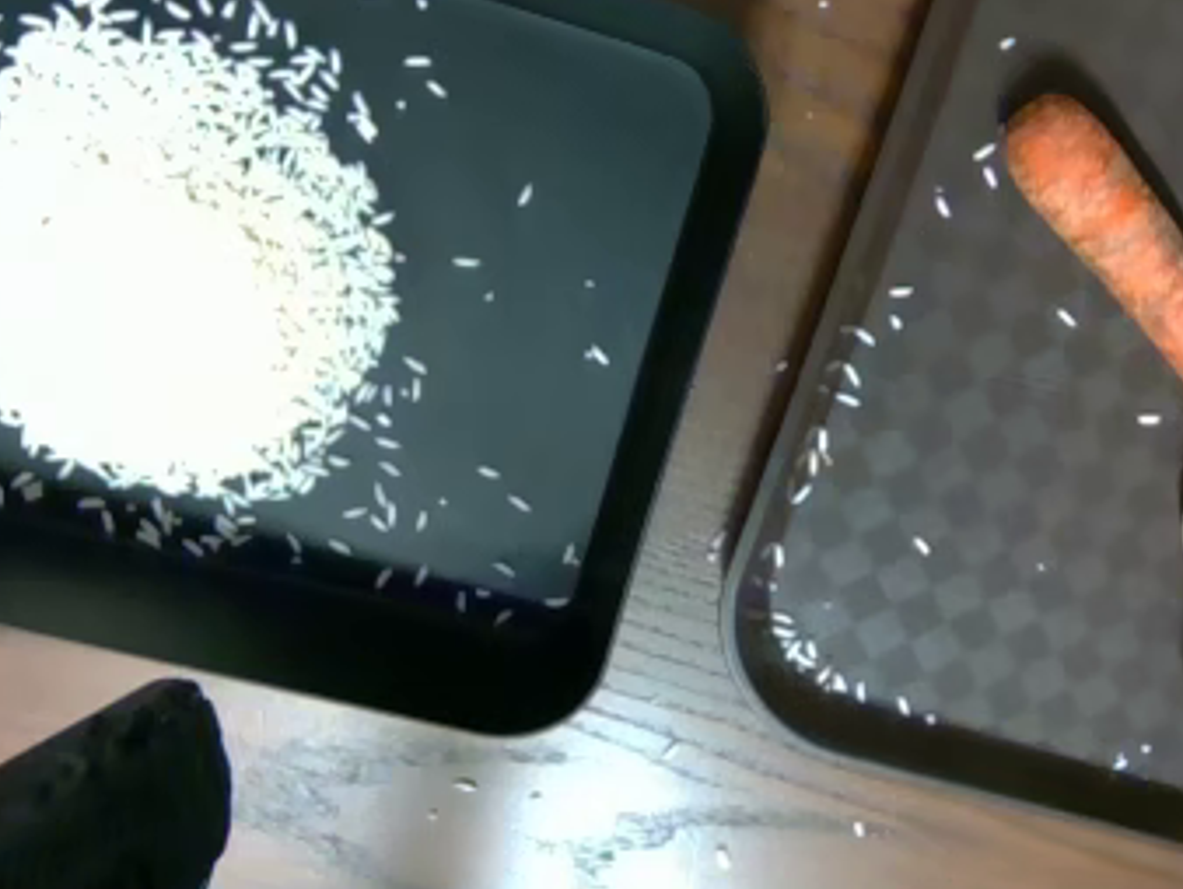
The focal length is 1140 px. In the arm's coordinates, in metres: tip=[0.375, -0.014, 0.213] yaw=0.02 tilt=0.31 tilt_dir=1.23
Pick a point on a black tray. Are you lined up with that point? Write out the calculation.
Black tray: pixel (600, 106)
Going straight down, the gripper lands at: (644, 326)
Offset right in the picture ≈ -0.012 m
Offset up in the picture ≈ 0.059 m
Picture right, in the arm's axes = (cos(yaw), sin(yaw)) = (cos(0.02), sin(0.02)) = (1.000, 0.020)
Picture up, in the arm's axes = (-sin(yaw), cos(yaw)) = (-0.020, 1.000)
Move = offset right × picture right + offset up × picture up = -0.012 × (1.000, 0.020) + 0.059 × (-0.020, 1.000) = (-0.013, 0.059) m
Target = tip + move = (0.375, -0.014) + (-0.013, 0.059) = (0.362, 0.045) m
Length of the move = √((-0.013)² + 0.059²) = 0.060 m
Lined up (within 0.02 m)? 0.060 ≥ 0.02, so no
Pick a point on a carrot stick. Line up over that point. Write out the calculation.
Carrot stick: pixel (1090, 194)
Going straight down, the gripper lands at: (644, 326)
Offset right in the picture ≈ 0.114 m
Offset up in the picture ≈ 0.038 m
Picture right, in the arm's axes = (cos(yaw), sin(yaw)) = (cos(0.02), sin(0.02)) = (1.000, 0.020)
Picture up, in the arm's axes = (-sin(yaw), cos(yaw)) = (-0.020, 1.000)
Move = offset right × picture right + offset up × picture up = 0.114 × (1.000, 0.020) + 0.038 × (-0.020, 1.000) = (0.113, 0.040) m
Target = tip + move = (0.375, -0.014) + (0.113, 0.040) = (0.488, 0.026) m
Length of the move = √(0.113² + 0.040²) = 0.120 m
Lined up already (within 0.02 m)? 0.120 ≥ 0.02, so no
